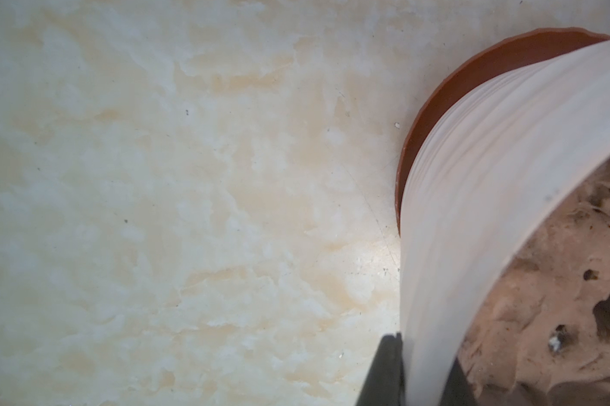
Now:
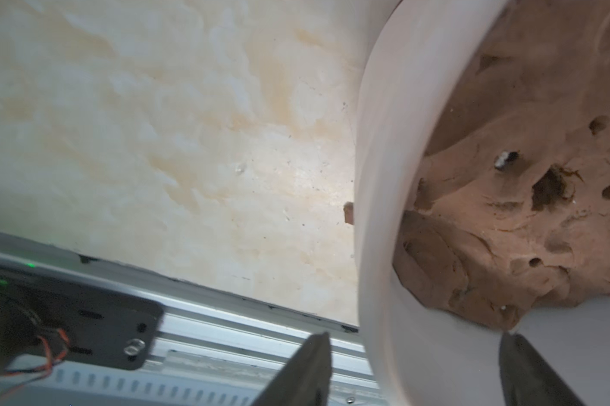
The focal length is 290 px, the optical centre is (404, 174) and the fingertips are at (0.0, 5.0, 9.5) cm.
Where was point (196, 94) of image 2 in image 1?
[290, 323]
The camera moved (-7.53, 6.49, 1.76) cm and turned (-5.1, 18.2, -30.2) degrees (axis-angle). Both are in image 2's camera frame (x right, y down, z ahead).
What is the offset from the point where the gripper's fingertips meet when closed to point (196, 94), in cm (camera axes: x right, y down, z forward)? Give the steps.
In image 1: (290, 323)
Lens distortion: small, but non-square pixels can throw off triangulation
Depth by eye ≈ 19.1 cm
Right of the camera ≈ -13.8 cm
Down from the camera ≈ -5.0 cm
From the fingertips = (right, down, depth) − fingertips = (-13.8, -5.0, 19.1) − (0.0, 5.0, 9.5) = (-13.8, -10.0, 9.6) cm
Between the fingers? no
